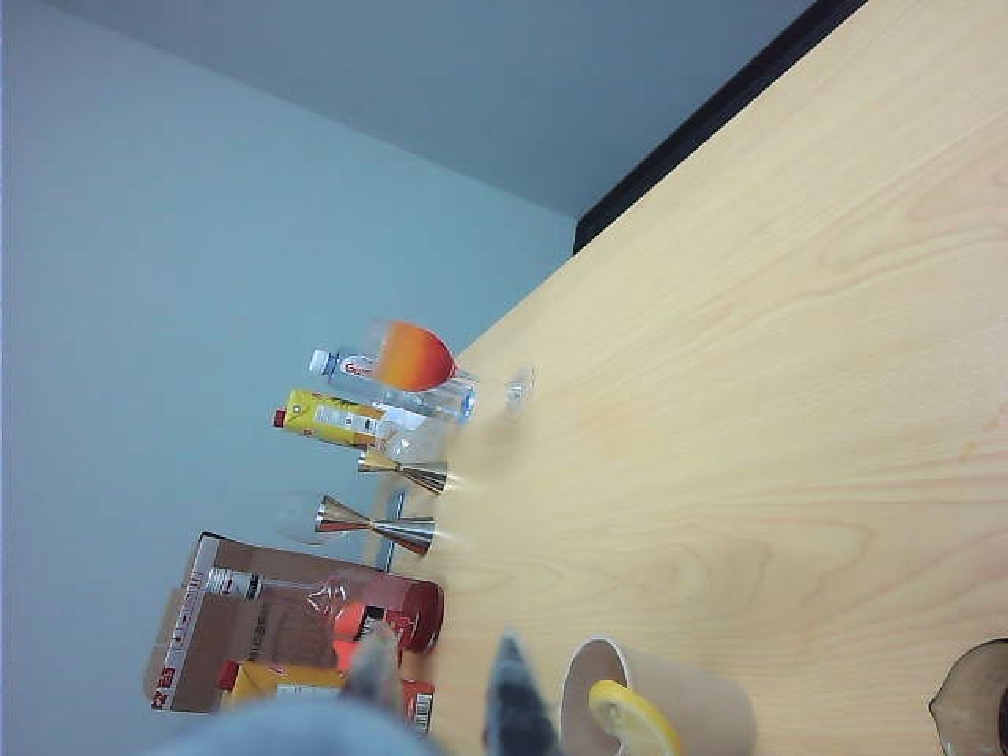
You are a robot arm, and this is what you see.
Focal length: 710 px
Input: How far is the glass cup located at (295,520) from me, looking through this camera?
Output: Around 1.022 m.
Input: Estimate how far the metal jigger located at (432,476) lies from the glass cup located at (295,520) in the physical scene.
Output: Roughly 0.202 m.
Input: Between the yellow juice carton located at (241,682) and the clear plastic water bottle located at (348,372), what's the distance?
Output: Looks like 0.392 m.
